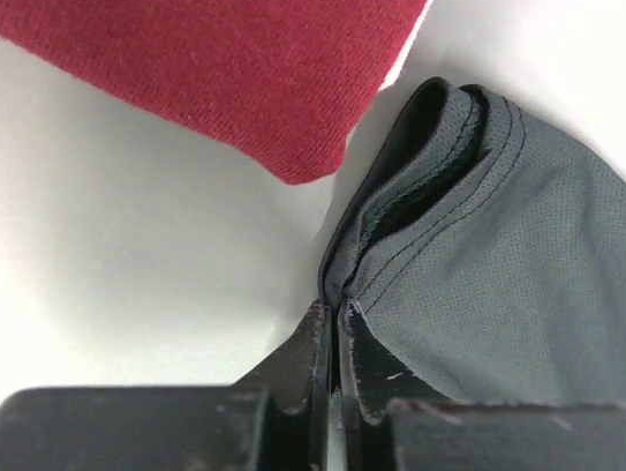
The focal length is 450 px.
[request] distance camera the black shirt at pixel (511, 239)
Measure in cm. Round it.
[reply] Approximately 14 centimeters.
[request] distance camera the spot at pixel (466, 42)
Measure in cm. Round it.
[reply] Approximately 11 centimeters.
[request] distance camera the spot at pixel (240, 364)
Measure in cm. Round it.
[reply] Approximately 15 centimeters.
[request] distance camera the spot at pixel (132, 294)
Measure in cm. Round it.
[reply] Approximately 13 centimeters.
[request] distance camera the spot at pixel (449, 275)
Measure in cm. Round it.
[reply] Approximately 15 centimeters.
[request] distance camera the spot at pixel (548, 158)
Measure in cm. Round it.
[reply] Approximately 13 centimeters.
